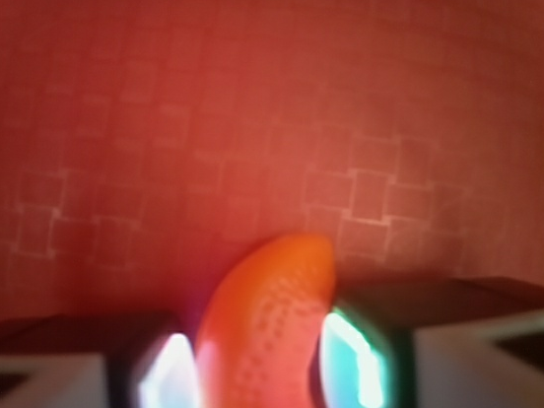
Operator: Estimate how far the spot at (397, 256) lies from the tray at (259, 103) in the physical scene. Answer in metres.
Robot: 0.042 m.
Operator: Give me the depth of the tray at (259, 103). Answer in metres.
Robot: 0.067 m.
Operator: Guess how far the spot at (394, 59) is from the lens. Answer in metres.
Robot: 0.070 m.
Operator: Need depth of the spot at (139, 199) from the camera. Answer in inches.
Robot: 2.5 in.
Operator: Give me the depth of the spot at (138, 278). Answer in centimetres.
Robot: 6.2 cm.
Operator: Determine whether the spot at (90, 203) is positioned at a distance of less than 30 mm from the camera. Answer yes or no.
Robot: No.
